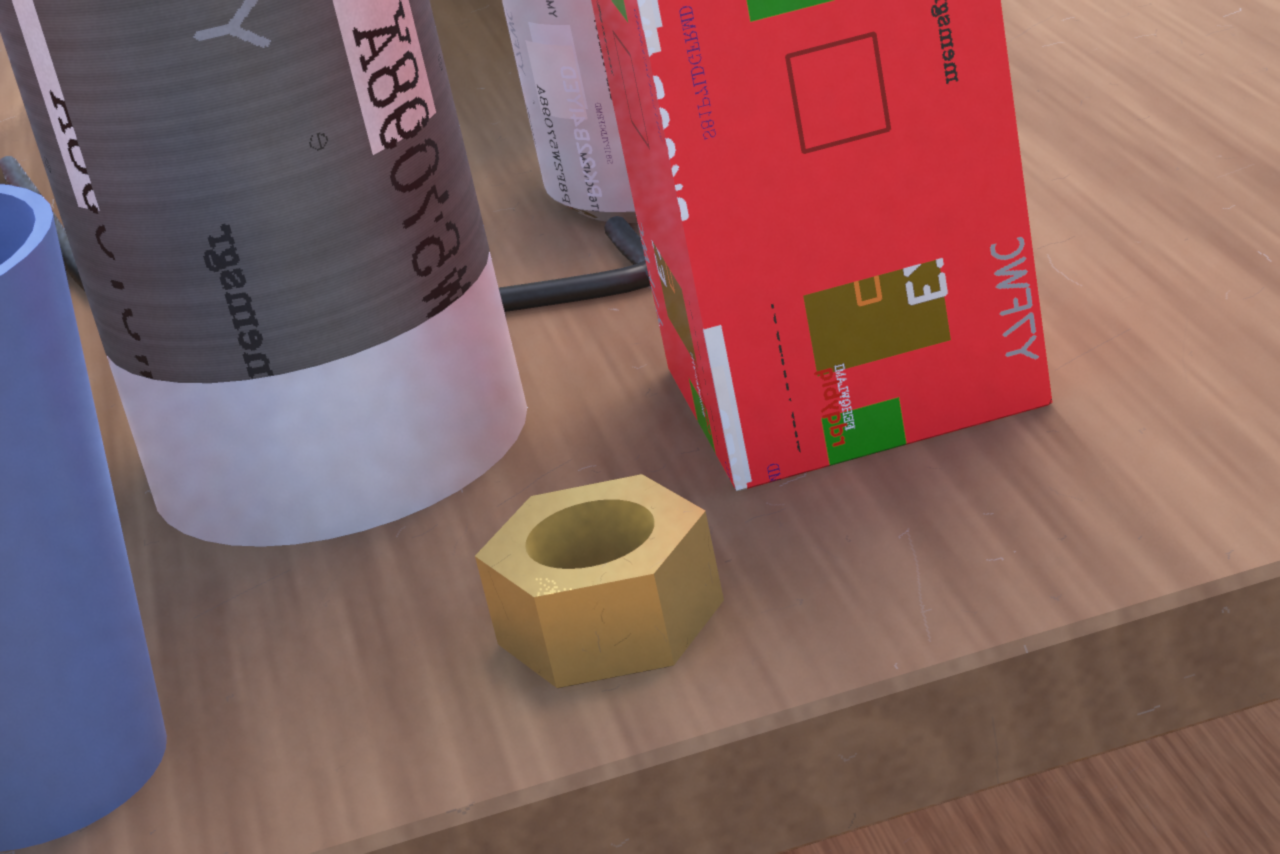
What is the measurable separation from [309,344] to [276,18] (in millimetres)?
68

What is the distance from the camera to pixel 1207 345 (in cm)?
51.8

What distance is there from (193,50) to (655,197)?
3.89 inches

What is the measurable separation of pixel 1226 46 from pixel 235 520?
12.51 inches

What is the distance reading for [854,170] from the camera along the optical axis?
1.561 ft

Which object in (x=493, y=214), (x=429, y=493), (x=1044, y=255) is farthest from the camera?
(x=493, y=214)

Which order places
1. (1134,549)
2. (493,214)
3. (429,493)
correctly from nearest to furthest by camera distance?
(1134,549) → (429,493) → (493,214)

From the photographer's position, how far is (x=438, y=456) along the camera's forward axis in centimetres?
52.0

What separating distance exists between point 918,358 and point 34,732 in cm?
19.1

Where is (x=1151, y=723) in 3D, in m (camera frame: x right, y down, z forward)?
(0.094, 0.055, 0.446)

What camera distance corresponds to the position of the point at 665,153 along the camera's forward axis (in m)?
0.470

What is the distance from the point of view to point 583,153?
629mm

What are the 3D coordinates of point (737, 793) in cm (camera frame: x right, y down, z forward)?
(1.7, 6.5, 43.1)

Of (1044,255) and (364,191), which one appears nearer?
(364,191)

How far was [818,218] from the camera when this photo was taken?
47.8 cm

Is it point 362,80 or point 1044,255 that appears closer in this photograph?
point 362,80

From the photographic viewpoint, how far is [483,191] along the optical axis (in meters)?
0.682

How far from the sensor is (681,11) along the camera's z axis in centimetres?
45.5

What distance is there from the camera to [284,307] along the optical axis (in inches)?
19.41

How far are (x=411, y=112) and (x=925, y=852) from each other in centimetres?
112.9

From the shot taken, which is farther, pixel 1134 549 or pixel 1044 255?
pixel 1044 255

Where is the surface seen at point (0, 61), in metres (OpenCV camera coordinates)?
(-0.237, -0.135, 0.896)

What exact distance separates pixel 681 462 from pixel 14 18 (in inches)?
6.46
